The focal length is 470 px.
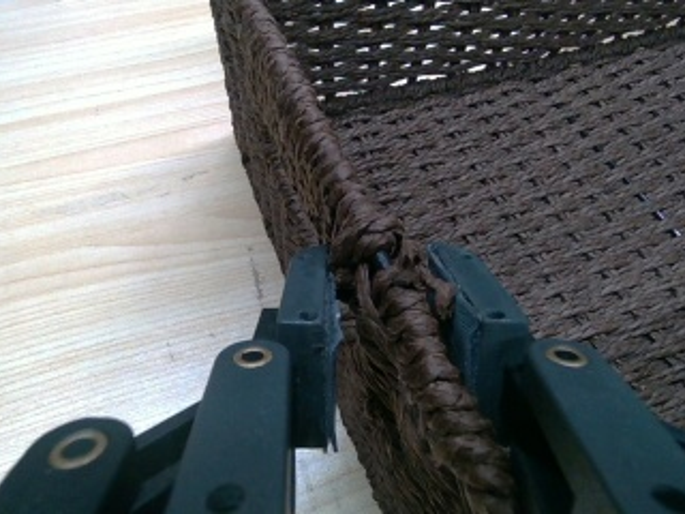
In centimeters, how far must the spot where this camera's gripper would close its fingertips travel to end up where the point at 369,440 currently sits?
5.3

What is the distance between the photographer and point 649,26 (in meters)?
0.298

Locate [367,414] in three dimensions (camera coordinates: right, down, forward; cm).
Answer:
(0.6, 4.2, 12.3)

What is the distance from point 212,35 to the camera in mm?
315

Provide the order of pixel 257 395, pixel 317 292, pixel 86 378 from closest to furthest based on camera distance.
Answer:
pixel 257 395, pixel 317 292, pixel 86 378

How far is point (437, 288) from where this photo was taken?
0.082m

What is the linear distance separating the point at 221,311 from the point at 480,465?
6.38 inches

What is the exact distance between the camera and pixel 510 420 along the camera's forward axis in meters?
0.074

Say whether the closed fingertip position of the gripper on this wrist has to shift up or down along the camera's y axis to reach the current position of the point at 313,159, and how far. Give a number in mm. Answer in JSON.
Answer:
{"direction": "up", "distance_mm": 29}

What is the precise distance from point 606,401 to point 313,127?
7.6cm

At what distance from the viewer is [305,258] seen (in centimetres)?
9.7

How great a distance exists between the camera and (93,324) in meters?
0.203

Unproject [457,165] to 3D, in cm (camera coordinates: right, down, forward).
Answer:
(5.8, -4.7, 23.9)

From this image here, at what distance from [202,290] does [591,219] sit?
0.187 meters

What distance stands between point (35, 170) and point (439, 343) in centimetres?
25.9

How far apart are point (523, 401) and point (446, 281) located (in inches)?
0.95

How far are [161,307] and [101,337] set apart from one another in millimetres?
28

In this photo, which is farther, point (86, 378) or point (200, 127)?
point (200, 127)

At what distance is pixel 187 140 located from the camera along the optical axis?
263mm

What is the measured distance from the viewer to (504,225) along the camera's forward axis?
0.219m

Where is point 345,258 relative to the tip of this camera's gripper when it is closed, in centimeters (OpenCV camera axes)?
(-0.6, -0.7, -2.3)

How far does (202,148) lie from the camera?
260 mm

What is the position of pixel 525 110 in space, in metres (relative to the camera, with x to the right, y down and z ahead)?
(0.103, -0.083, 0.263)

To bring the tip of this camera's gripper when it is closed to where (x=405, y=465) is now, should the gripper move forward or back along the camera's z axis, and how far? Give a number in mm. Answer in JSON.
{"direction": "back", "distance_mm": 20}

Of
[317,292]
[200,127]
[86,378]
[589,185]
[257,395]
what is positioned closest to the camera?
[257,395]

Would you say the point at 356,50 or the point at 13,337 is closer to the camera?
the point at 13,337

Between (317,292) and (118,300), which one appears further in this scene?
(118,300)
